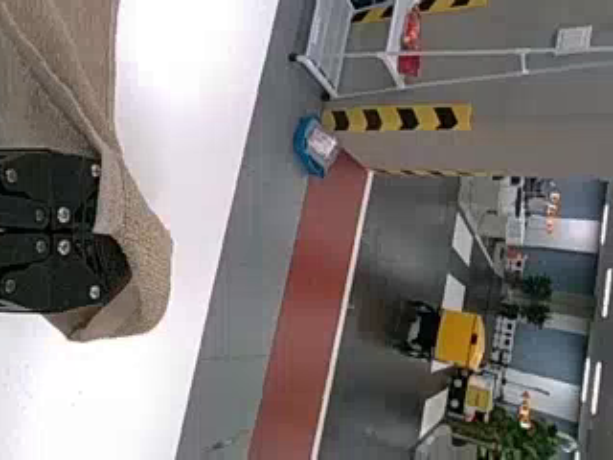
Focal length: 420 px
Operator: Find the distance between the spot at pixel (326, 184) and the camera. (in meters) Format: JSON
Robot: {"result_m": 2.57}
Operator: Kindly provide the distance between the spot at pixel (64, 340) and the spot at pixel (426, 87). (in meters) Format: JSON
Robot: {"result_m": 2.14}
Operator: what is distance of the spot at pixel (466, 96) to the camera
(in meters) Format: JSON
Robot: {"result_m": 2.06}
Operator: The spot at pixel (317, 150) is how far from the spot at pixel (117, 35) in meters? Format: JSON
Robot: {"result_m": 1.84}
